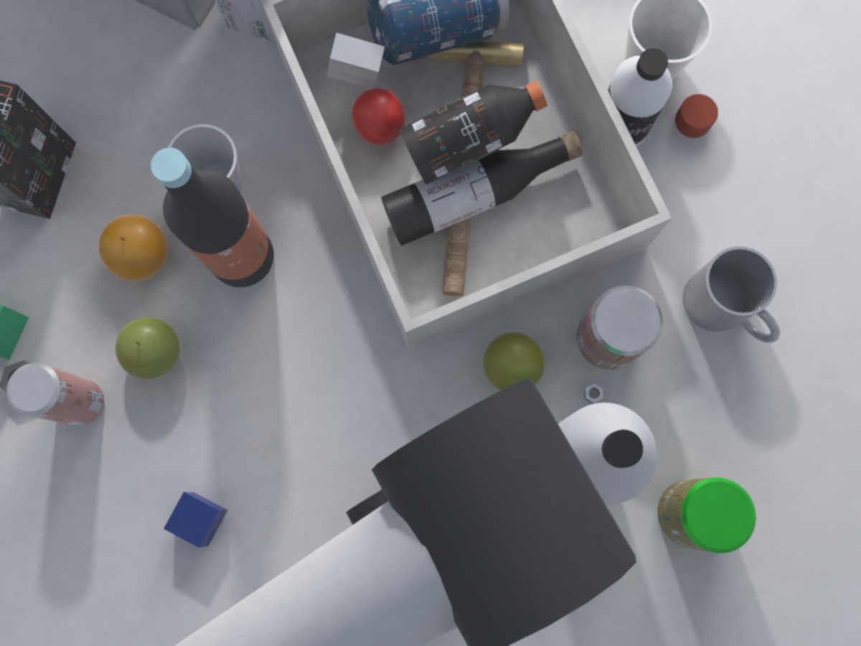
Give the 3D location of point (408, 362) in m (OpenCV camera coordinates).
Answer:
(-0.025, 0.045, 1.062)

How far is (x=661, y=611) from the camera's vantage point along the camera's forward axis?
1009mm

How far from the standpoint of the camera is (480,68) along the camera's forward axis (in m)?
1.099

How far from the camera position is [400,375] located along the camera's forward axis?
105.9cm

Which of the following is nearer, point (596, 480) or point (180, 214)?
point (596, 480)

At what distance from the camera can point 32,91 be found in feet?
3.694

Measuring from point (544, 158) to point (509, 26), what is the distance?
19.7cm

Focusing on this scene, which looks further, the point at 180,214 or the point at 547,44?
the point at 547,44

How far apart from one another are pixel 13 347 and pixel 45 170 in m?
0.204

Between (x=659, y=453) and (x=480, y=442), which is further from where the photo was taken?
(x=659, y=453)

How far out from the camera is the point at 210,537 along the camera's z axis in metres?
1.015

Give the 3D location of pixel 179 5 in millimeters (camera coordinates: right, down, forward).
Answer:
(-292, -369, 1086)

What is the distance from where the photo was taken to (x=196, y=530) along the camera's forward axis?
98.6cm

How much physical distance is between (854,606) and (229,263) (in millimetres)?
764

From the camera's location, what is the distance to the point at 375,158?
43.47 inches

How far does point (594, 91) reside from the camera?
1.005m

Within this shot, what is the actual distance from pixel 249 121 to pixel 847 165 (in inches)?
28.00
